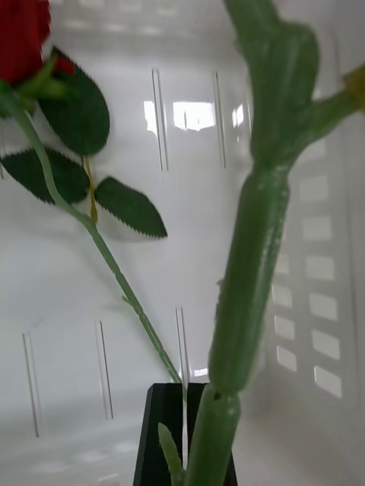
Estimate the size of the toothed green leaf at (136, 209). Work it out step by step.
True size ≈ 5.5 cm
Opposite edges: (100, 184), (166, 231)
Apparent size = sqrt((166 - 100)^2 + (231 - 184)^2) = 81 px
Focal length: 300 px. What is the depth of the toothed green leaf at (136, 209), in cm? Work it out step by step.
Depth = focal length * true size / apparent size = 300 * 5.5 / 81 = 20.4 cm
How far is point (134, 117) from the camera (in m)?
0.215
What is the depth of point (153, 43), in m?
0.215
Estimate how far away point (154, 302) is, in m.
0.222
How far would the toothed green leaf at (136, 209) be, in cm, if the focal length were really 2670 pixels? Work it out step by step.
Depth = focal length * true size / apparent size = 2670 * 5.5 / 81 = 181.3 cm
